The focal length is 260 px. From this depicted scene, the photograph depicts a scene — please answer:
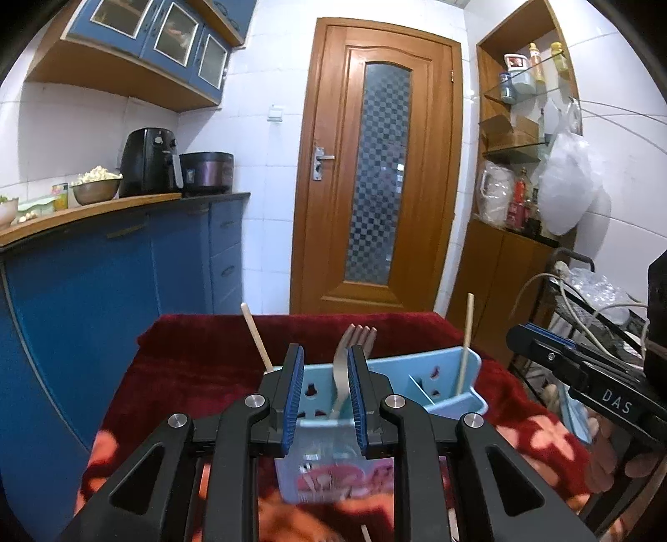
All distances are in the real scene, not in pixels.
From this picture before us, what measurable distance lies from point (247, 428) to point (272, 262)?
140.8 cm

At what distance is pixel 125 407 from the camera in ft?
0.673

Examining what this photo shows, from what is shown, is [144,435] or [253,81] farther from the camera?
[253,81]

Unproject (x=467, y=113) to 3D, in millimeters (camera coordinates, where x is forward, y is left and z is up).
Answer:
(1046, -785, 968)

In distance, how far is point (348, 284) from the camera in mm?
1454

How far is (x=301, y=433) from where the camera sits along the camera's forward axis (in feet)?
0.445

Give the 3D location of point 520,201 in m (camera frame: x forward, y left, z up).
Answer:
(0.793, -0.786, 0.341)

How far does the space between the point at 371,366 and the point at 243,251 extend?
1338mm

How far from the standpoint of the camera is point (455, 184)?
1205 millimetres

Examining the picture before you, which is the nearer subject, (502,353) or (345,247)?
(502,353)

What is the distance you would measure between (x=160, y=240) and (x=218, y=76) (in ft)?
3.406

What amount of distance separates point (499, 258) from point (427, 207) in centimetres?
52.9

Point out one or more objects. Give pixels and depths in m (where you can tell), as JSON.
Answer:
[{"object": "fork", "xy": [341, 372]}, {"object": "blue utensil caddy", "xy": [471, 400]}, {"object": "red-covered tabletop", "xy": [200, 359], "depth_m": 0.319}]

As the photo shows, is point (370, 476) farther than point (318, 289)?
No

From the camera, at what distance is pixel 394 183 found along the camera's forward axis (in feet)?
4.095

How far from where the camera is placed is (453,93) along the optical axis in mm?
1009

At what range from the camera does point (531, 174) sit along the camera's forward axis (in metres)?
0.751

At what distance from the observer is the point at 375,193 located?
1275mm
